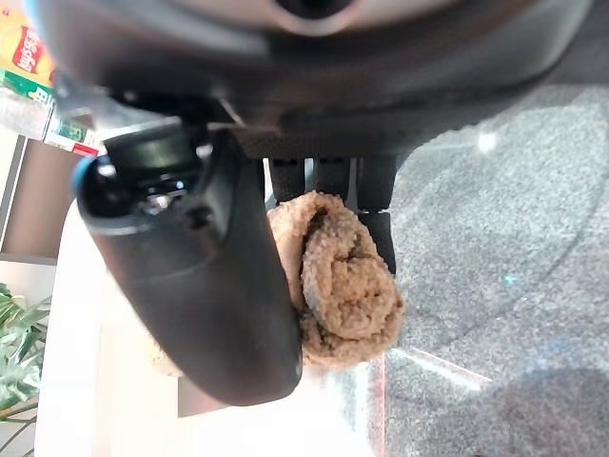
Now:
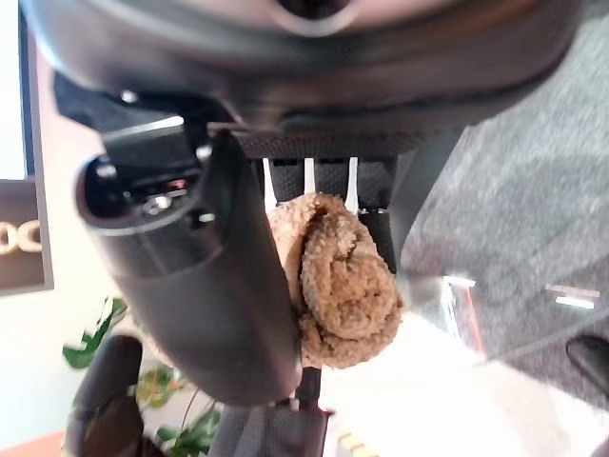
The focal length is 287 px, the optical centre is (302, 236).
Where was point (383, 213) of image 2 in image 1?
on the gripper
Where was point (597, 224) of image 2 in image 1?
[517, 325]
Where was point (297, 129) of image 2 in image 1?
on the gripper
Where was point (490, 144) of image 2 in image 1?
[426, 210]
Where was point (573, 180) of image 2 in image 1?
[500, 270]
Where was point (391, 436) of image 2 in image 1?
out of view
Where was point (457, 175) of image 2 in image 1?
hidden
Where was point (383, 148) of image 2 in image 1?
on the gripper
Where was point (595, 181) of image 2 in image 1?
[523, 277]
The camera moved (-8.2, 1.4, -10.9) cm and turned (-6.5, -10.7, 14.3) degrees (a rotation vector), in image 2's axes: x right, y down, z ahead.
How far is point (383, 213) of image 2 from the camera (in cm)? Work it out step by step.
In image 1: it moves with the camera, so can't triangulate
Estimated depth ≈ 14.3 cm
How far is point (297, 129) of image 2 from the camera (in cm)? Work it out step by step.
In image 1: it moves with the camera, so can't triangulate
Estimated depth ≈ 6.1 cm
